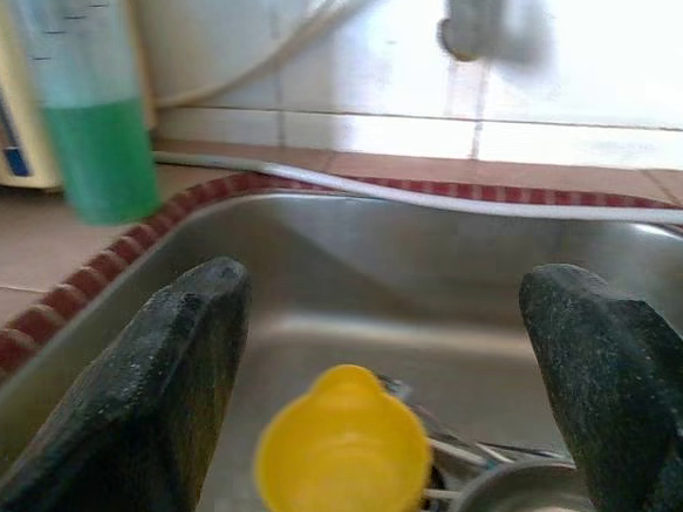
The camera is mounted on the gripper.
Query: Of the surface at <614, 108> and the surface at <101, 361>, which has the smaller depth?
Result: The surface at <101, 361>
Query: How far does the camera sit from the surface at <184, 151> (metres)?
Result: Approximately 0.437 m
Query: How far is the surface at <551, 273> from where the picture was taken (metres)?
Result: Approximately 0.092 m
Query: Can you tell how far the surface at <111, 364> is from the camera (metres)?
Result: Approximately 0.062 m
